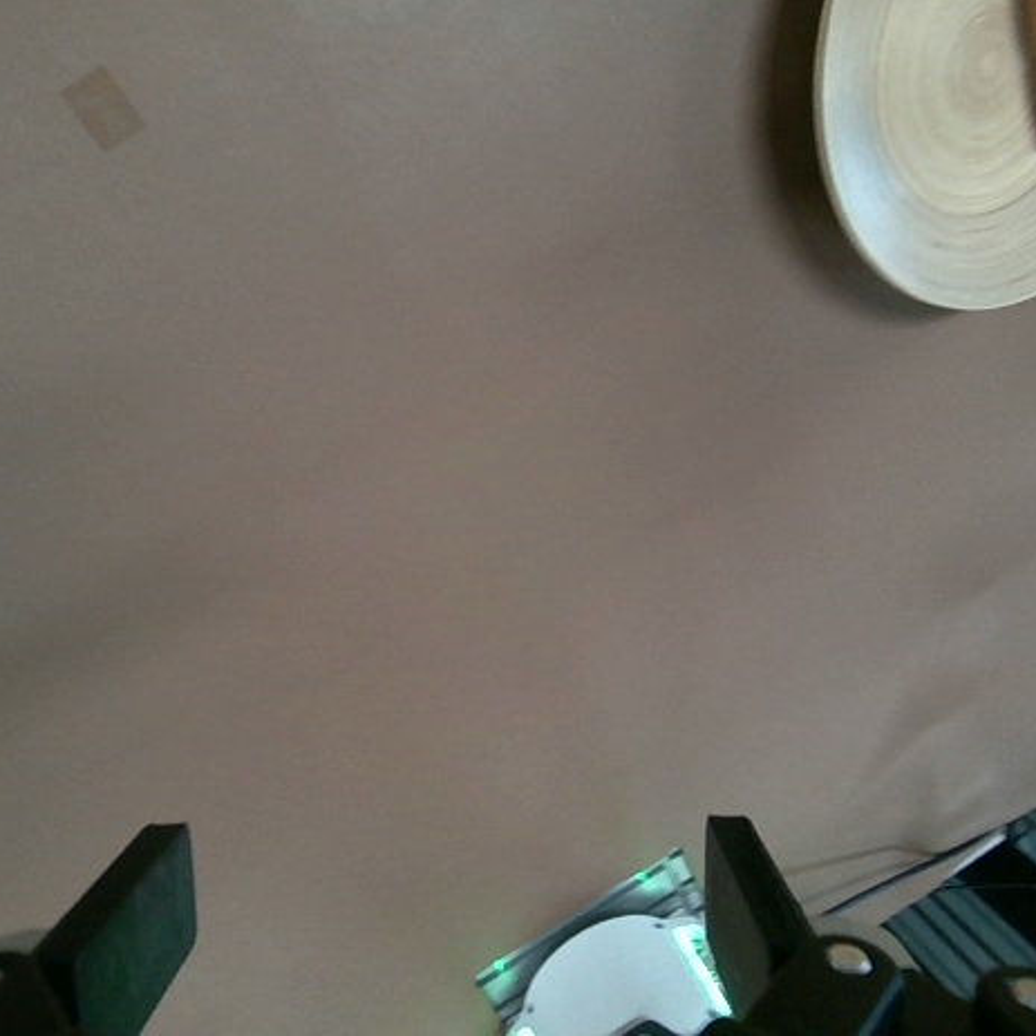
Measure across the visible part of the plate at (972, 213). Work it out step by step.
True size ≈ 17.6 cm
Opposite edges: (877, 269), (1022, 28)
Size in the image = √((1022 - 877)² + (269 - 28)²) = 281 px
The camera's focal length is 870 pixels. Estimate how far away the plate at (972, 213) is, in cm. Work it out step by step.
Distance from the camera = focal length · true size / size in the image = 870 · 17.6 / 281 = 54.5 cm
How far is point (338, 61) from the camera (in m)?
0.423
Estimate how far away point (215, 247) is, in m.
0.434
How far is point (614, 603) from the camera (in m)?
0.597
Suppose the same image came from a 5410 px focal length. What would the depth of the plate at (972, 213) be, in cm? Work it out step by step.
Distance from the camera = focal length · true size / size in the image = 5410 · 17.6 / 281 = 338.8 cm
